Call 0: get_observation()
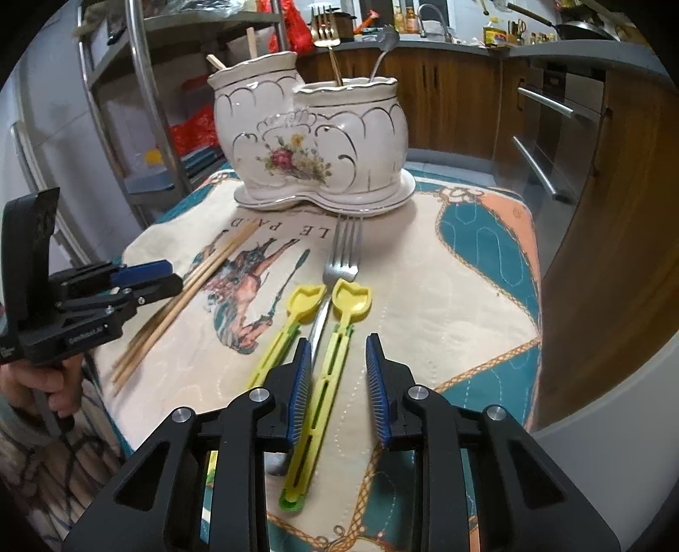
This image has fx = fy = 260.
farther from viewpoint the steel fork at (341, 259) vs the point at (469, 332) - the steel fork at (341, 259)
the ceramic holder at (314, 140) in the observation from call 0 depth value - 16.8 cm
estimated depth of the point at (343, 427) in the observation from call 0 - 11.1 cm
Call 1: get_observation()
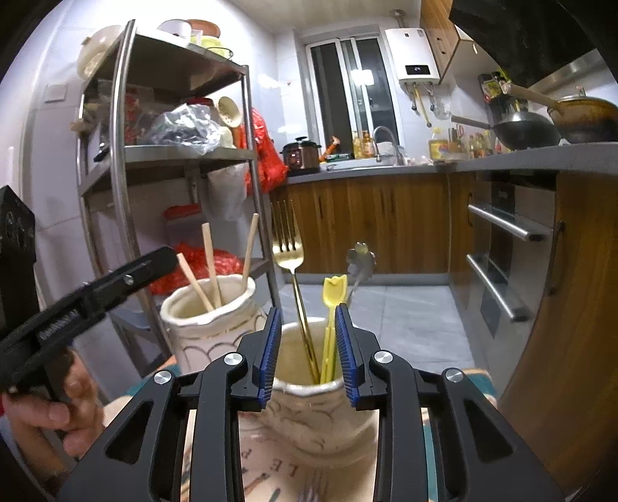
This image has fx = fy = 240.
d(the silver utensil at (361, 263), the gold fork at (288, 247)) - 6.5 cm
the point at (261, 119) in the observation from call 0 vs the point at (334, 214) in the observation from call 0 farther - the point at (334, 214) in the observation from call 0
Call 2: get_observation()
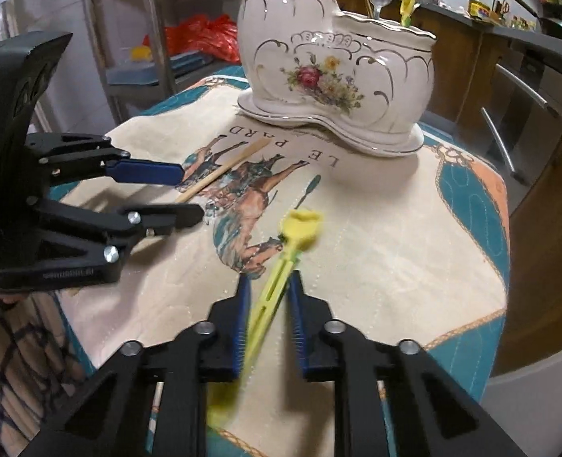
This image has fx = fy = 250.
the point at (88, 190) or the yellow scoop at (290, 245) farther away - the point at (88, 190)
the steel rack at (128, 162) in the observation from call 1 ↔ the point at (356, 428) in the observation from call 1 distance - 57.2 cm
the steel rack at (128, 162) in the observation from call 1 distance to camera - 36.6 cm
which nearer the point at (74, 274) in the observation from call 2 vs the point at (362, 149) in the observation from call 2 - the point at (74, 274) in the observation from call 2
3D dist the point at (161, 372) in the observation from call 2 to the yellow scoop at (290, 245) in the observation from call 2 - 9.8 cm
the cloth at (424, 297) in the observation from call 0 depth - 15.9 cm
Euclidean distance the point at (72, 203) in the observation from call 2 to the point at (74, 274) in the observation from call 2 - 14.4 cm
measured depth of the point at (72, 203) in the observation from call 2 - 16.3 cm
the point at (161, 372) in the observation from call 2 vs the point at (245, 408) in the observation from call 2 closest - the point at (161, 372) in the observation from call 2
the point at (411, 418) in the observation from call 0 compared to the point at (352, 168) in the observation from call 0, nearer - the point at (411, 418) in the observation from call 0
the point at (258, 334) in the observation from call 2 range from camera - 10.8 cm
